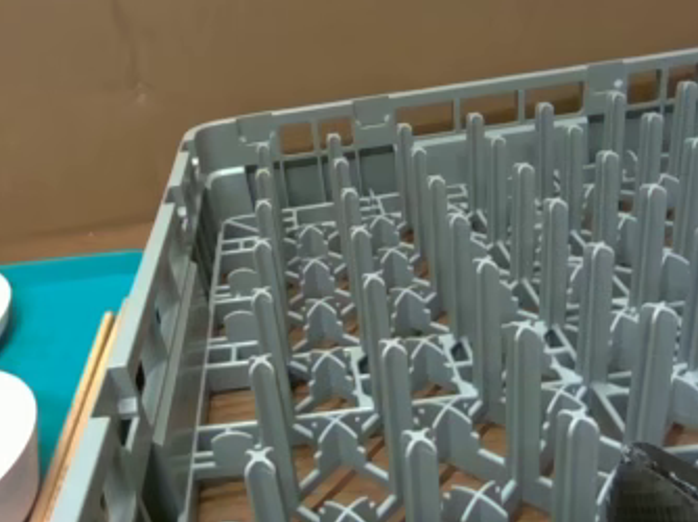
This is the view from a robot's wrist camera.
Q1. Is the dish rack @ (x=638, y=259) located at the right of the gripper, in this picture? (Y/N)
A1. Y

Q2. Robot, how far forward along the tool axis is the dish rack from your fingertips in millimetres?
A2. 277 mm

